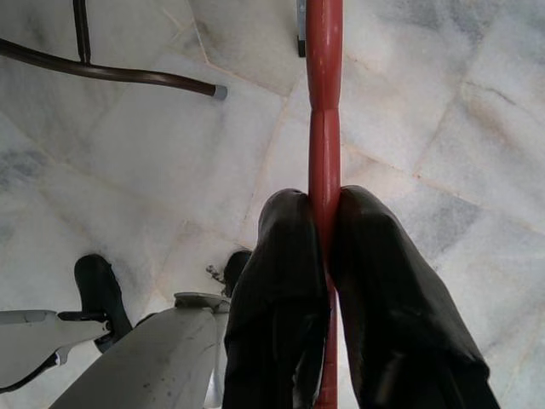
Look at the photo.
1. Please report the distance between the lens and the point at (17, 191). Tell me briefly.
Depth: 66.1cm.
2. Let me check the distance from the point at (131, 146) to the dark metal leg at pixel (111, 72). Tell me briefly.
approx 14.6cm
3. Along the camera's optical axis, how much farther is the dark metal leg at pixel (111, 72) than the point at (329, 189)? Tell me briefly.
The gap is 45.9cm.
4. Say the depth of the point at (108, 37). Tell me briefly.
Depth: 65.5cm.
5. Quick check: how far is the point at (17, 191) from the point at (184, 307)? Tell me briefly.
Somewhere around 55.8cm.
